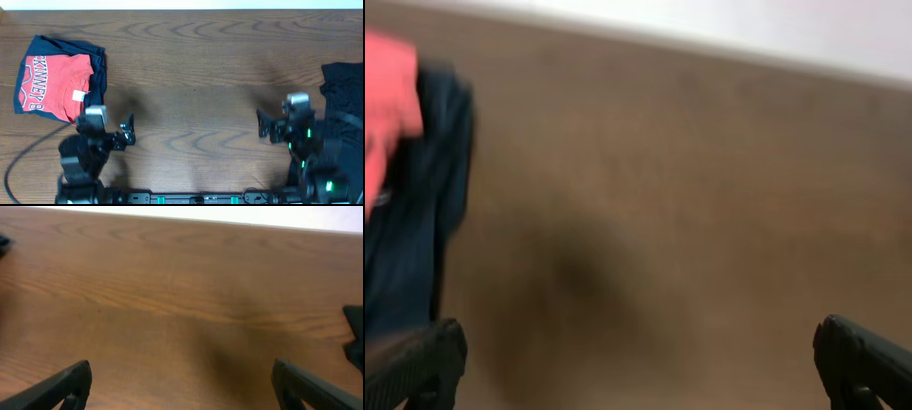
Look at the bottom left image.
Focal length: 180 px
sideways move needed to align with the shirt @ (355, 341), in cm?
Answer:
Right by 31.1 cm.
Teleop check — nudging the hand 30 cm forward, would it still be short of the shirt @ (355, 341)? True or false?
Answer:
False.
